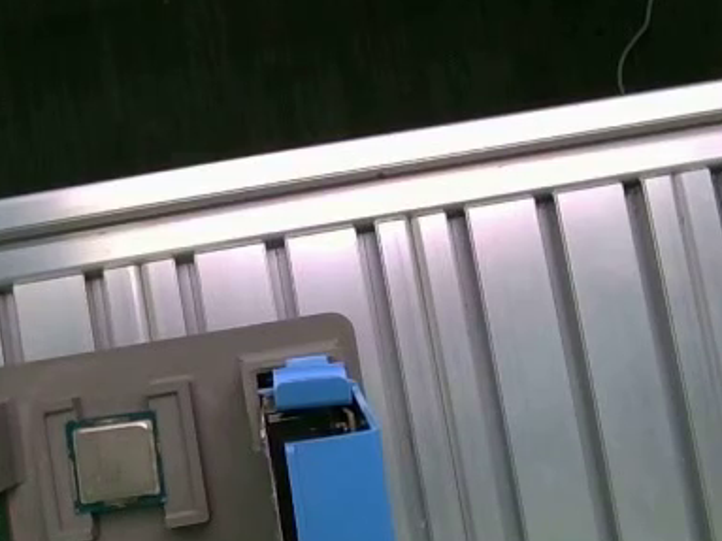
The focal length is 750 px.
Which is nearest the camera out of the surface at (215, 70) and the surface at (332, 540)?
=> surface at (332, 540)
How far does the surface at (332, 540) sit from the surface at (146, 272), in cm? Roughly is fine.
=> 19
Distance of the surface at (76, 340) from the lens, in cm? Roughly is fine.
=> 31
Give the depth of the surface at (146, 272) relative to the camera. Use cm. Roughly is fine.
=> 31
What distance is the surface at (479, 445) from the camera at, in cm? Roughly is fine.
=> 32
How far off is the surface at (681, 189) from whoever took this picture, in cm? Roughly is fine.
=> 34
